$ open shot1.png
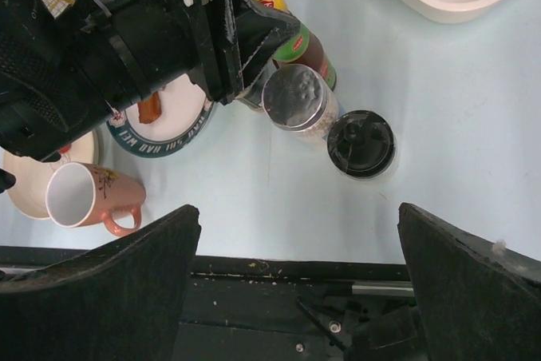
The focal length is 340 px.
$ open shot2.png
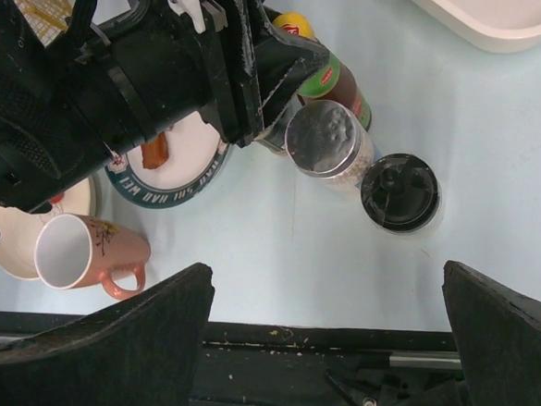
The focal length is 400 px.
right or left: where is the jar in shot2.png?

right

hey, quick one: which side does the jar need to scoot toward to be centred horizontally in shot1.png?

left

